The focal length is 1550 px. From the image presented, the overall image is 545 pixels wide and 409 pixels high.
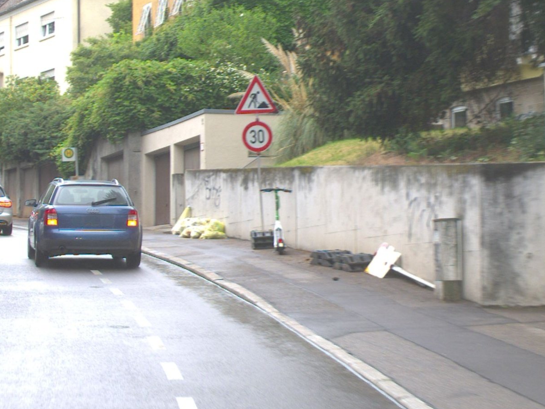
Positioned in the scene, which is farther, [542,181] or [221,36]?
[221,36]

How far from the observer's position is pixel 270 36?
160 feet

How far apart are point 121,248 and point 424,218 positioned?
19.3ft

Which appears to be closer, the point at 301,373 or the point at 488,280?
the point at 301,373

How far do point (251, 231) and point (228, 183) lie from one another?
2878 mm

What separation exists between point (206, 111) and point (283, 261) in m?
23.2

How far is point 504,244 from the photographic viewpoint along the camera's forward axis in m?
17.3

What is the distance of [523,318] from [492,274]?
3.46ft

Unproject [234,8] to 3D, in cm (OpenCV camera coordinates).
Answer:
(-132, -672, 5347)

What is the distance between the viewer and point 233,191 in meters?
35.3

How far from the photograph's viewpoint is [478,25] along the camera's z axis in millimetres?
23268

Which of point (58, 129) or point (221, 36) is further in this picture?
point (58, 129)

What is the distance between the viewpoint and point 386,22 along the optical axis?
24169mm

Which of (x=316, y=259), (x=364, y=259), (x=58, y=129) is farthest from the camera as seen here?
(x=58, y=129)

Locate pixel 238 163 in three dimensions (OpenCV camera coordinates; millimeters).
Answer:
(-894, -1079, 40925)

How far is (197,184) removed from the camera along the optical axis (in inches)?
1592

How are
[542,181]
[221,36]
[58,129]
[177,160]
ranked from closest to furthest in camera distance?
[542,181], [177,160], [221,36], [58,129]

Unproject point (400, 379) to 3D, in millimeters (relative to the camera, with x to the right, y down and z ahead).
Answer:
(979, 1328, 11894)

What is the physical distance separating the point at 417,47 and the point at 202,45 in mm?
25094

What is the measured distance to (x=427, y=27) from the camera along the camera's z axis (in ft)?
79.1

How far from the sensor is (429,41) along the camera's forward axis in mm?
24272

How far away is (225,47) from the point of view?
48.2m

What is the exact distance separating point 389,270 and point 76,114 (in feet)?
119
